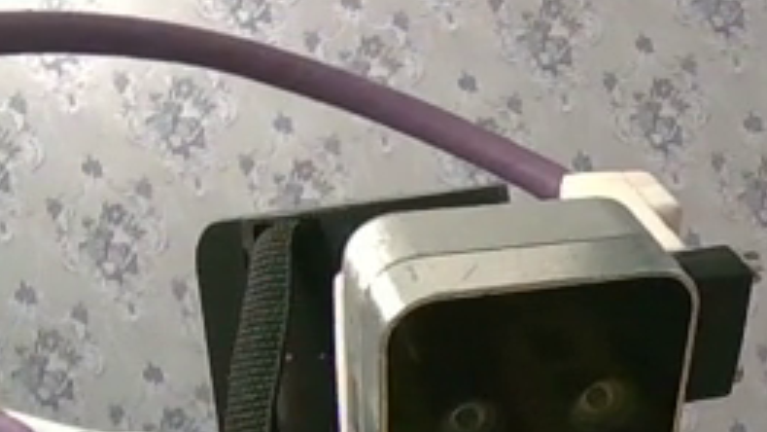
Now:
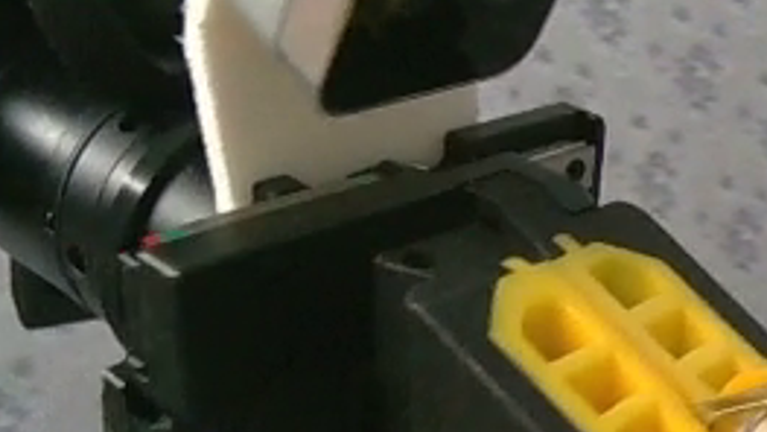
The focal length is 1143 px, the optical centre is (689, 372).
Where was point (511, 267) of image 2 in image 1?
moved
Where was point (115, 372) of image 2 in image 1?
moved
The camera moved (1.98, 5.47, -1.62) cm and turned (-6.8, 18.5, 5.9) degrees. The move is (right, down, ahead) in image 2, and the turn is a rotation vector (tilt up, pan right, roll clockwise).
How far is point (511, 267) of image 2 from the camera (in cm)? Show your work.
Match in image 1: it moved, so can't triangulate
Depth: about 17.0 cm
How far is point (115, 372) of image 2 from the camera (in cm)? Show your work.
Match in image 1: it moved, so can't triangulate
Depth: about 17.0 cm
